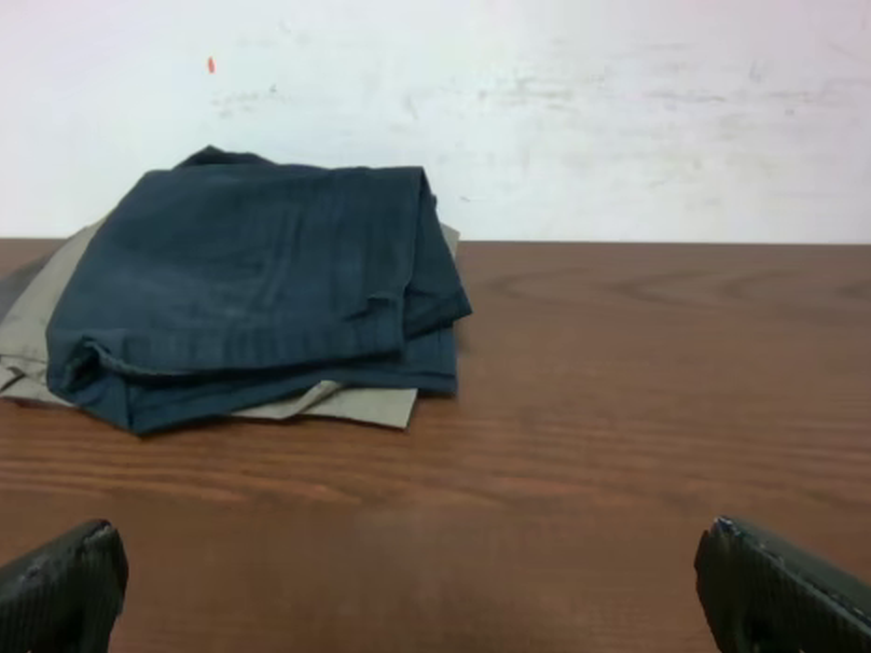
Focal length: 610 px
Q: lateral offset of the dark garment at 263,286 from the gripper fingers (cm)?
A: 9.6 cm to the left
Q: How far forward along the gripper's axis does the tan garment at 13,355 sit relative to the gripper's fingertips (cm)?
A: around 27.2 cm
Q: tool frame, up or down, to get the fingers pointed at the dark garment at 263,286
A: down
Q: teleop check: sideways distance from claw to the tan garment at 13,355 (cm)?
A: 25.9 cm to the left
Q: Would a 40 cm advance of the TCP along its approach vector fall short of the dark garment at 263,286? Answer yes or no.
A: no
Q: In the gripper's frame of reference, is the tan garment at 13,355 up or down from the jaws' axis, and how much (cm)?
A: 11.0 cm down
